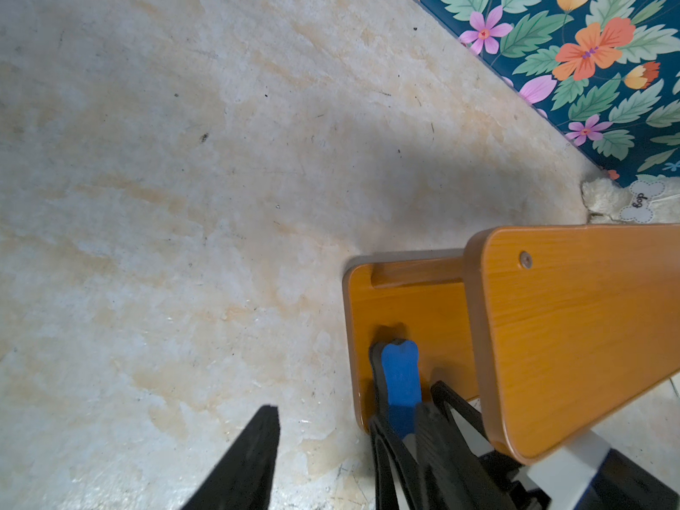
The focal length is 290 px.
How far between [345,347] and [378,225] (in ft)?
0.361

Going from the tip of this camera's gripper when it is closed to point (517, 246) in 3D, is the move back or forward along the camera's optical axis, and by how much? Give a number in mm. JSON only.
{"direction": "forward", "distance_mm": 34}

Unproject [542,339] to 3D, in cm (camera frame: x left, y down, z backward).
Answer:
(-9.4, 3.7, -12.8)

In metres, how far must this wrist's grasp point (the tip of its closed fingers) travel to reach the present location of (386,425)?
0.138

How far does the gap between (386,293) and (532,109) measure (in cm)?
37.5

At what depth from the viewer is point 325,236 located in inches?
9.87

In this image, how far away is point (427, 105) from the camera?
0.327 m

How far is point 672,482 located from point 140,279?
78.8cm

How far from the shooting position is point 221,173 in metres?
0.224

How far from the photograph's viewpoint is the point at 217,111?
0.755 feet

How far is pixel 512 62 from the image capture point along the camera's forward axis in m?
0.403

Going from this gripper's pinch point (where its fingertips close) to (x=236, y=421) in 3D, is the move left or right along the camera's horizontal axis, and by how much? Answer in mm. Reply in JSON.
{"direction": "left", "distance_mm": 77}

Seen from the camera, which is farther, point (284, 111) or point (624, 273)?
point (284, 111)

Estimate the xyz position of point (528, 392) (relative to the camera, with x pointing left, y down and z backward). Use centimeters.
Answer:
(-8.1, 5.6, -11.9)

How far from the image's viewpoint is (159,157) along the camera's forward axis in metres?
0.209

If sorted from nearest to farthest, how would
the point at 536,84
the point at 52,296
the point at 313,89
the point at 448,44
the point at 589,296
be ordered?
the point at 589,296 → the point at 52,296 → the point at 313,89 → the point at 448,44 → the point at 536,84

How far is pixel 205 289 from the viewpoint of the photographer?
0.208 m

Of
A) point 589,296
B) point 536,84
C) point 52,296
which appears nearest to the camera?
point 589,296

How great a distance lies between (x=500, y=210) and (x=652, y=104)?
0.295 m

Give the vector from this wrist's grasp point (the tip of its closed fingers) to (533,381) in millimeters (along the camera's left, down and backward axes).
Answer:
(-81, 1, -27)

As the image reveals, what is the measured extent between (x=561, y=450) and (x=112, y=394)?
0.249m

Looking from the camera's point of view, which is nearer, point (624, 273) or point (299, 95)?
point (624, 273)

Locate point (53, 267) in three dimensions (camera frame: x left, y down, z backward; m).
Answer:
(0.172, 0.007, -0.178)

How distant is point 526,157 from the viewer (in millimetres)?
393

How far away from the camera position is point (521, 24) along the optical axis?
0.361 m

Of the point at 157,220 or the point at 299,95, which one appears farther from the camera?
the point at 299,95

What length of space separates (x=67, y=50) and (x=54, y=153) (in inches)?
2.71
